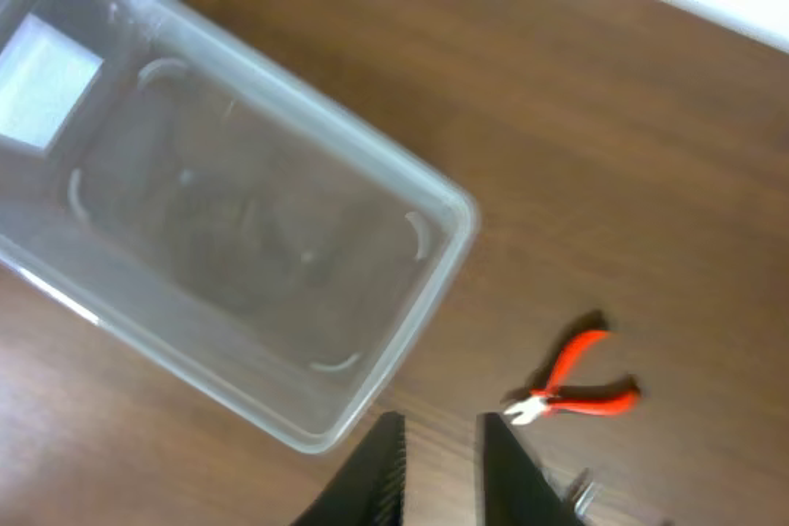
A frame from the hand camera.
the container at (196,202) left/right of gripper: Left
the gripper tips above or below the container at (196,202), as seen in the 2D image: Below
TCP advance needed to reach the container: 29.7 cm
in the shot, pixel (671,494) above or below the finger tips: Below
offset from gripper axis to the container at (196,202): Left by 19.8 cm, then down by 4.5 cm
